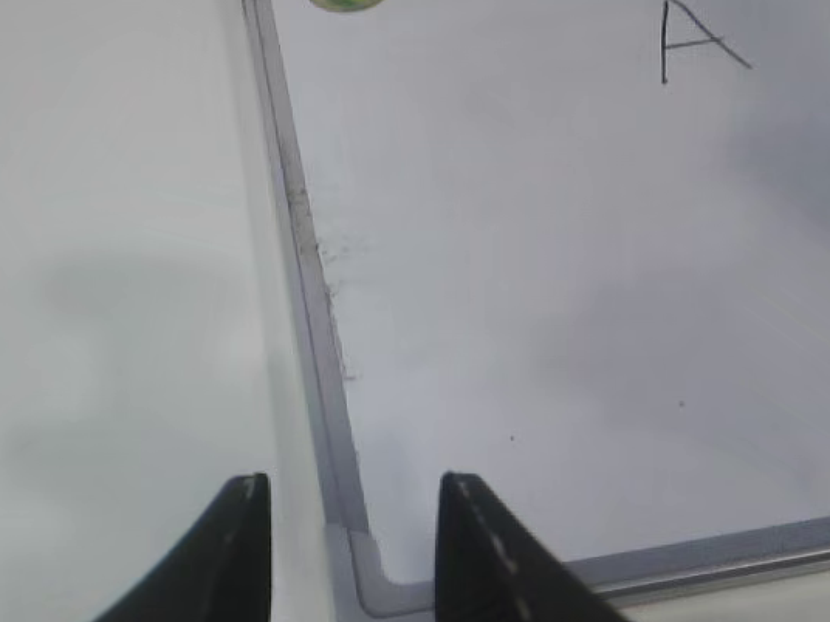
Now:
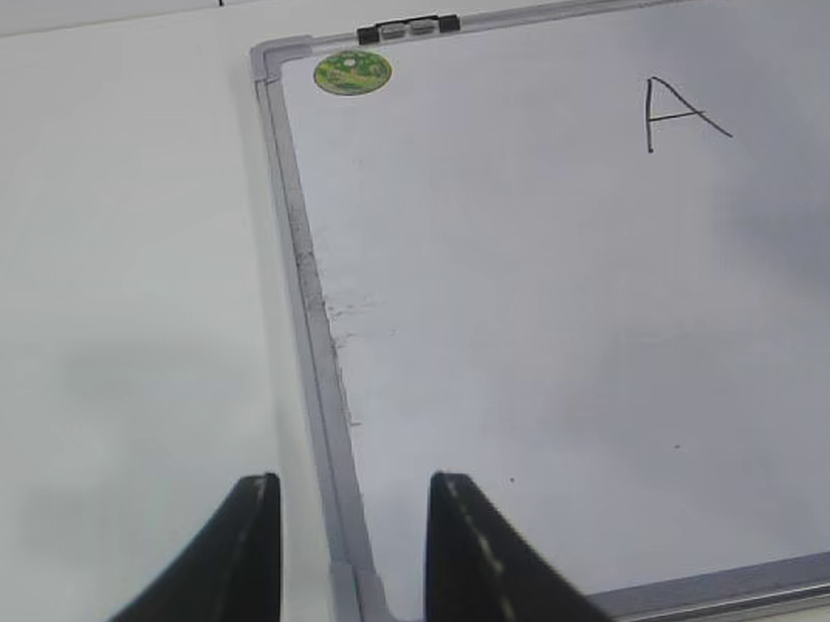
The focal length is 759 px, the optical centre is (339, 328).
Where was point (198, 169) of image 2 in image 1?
[181, 93]
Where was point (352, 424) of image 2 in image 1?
[346, 378]
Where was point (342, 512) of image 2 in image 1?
[337, 471]
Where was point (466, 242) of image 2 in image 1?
[468, 181]
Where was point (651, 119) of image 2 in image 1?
[666, 47]
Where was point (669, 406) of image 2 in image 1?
[676, 361]
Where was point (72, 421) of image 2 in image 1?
[51, 370]
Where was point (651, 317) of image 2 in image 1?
[660, 266]
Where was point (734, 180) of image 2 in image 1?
[752, 116]
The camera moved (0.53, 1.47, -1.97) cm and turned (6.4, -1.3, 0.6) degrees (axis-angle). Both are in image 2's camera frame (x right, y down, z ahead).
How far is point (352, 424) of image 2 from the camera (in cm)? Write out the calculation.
Match in image 1: (346, 378)
Lens distortion: small
Without the rotation = (346, 378) rotated by (-6.4, 1.3, -0.6) degrees = (364, 464)
Disparity in y = 464 − 424 = 40 px
Pixels from centre = 464 − 328 = 136 px
Depth = (focal length × move down − pixels from centre × move ahead) ÷ disparity = (759 × 1.47 − 136 × (-1.97)) ÷ 40 = (1115.73 − (-267.92)) ÷ 40 = 1383.65 ÷ 40 = 34.6 cm
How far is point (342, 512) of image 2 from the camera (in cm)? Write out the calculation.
Match in image 1: (337, 471)
Lens distortion: small
Without the rotation = (337, 471) rotated by (-6.4, 1.3, -0.6) degrees = (356, 561)
Disparity in y = 561 − 512 = 49 px
Pixels from centre = 561 − 328 = 233 px
Depth = (focal length × move down − pixels from centre × move ahead) ÷ disparity = (759 × 1.47 − 233 × (-1.97)) ÷ 49 = (1115.73 − (-459.01)) ÷ 49 = 1574.74 ÷ 49 = 32.1 cm
